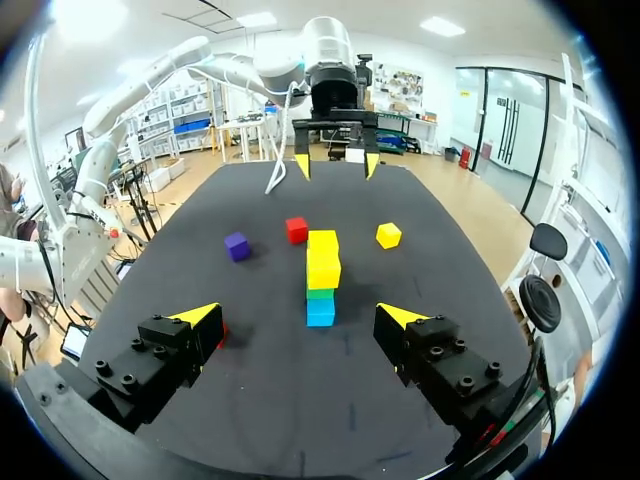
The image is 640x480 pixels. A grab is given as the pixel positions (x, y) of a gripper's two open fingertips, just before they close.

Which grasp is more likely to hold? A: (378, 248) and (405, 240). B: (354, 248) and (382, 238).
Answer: A

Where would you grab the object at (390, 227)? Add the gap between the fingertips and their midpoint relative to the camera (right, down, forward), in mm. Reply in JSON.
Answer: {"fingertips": [[368, 228], [408, 246]], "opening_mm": 81, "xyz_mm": [146, 8, 358]}

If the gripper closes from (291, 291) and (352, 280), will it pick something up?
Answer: Yes

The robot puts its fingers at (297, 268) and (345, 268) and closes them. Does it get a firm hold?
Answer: Yes

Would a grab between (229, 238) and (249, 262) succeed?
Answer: Yes

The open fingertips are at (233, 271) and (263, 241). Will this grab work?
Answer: No

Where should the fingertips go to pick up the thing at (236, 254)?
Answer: [[222, 257], [251, 244]]

